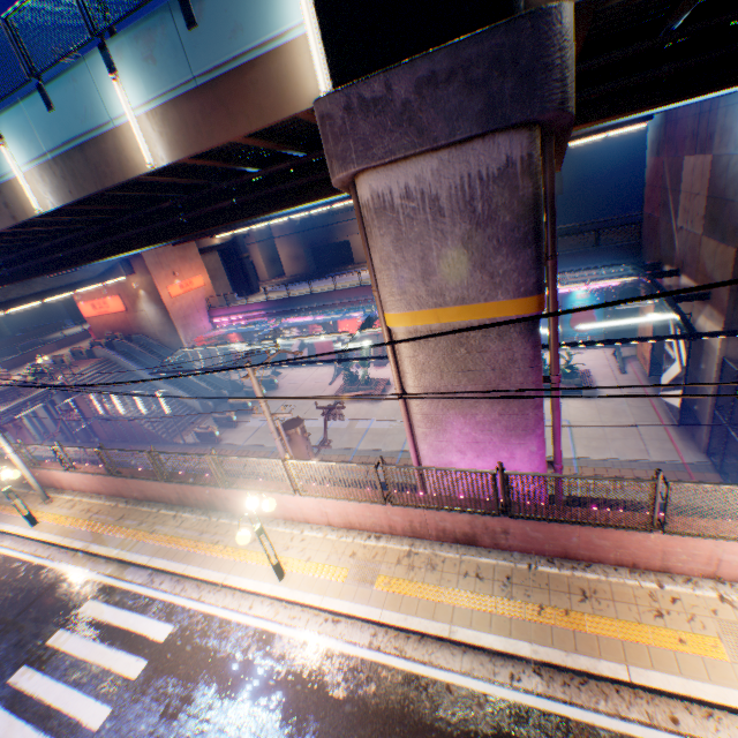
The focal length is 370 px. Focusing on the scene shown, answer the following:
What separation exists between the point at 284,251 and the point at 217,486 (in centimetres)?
5046

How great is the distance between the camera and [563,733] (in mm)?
5430

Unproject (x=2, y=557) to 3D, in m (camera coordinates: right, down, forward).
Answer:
(-11.98, 6.17, 12.07)

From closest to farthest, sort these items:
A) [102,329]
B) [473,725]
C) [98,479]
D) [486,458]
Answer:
[473,725]
[486,458]
[98,479]
[102,329]

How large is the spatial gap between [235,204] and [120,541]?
11.2 meters

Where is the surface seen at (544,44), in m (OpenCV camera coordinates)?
(2.51, -4.64, 5.27)

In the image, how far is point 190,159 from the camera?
922cm

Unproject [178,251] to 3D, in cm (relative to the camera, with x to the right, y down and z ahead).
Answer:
(-1854, -1137, 3584)

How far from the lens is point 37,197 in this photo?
1109 cm

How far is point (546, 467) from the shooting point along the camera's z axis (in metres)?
8.86

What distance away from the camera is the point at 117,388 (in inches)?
1239

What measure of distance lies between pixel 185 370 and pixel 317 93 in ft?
66.2

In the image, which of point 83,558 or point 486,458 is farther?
point 83,558

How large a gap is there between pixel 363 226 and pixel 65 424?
3772 centimetres

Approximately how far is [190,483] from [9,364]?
4336 centimetres

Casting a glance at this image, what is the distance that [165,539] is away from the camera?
10.8 meters

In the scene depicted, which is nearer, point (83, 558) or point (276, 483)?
point (276, 483)

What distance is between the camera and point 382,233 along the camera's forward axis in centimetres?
735

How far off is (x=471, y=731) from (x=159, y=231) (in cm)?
1707

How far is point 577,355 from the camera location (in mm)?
26953

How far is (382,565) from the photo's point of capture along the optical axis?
27.5ft

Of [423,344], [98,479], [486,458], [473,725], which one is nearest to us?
[473,725]

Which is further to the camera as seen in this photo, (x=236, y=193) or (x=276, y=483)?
(x=236, y=193)
